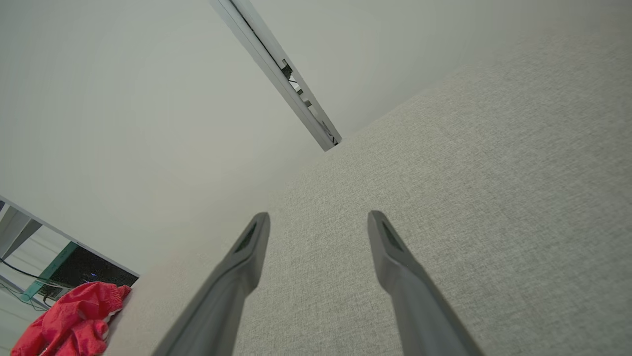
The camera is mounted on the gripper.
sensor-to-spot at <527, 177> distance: 6.9 in.
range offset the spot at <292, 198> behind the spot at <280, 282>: 4.5 in.
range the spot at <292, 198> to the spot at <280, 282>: 5.3 in.
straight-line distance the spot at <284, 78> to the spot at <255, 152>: 8.6 in.
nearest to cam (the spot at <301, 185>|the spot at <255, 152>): The spot at <301, 185>.
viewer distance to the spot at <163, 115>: 24.3 in.
